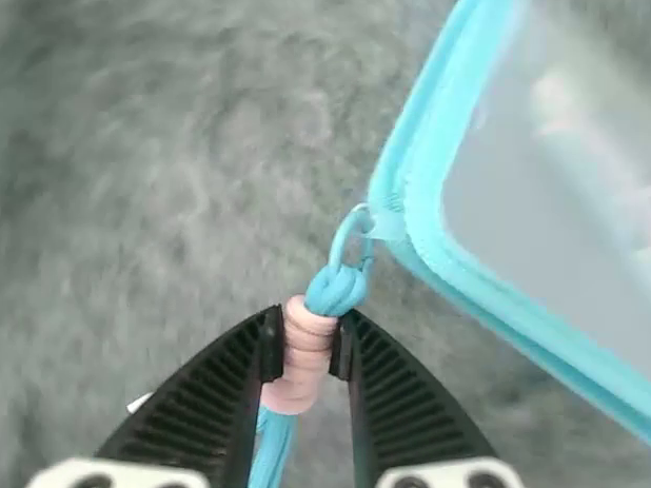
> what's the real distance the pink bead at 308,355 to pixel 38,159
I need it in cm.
approx. 15.1 centimeters
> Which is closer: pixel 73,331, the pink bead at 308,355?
the pink bead at 308,355
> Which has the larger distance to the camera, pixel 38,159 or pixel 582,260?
pixel 582,260
